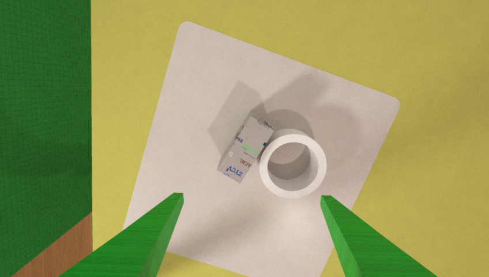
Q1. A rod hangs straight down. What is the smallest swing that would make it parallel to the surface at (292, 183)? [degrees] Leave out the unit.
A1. 0

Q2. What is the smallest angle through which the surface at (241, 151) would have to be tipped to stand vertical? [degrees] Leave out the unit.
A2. 90

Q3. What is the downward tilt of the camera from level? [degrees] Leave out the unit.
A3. 78

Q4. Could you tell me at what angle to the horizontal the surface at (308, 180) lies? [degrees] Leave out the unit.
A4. 89

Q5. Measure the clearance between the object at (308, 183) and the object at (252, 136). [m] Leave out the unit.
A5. 0.007

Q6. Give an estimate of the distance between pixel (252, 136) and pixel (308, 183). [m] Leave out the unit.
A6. 0.120

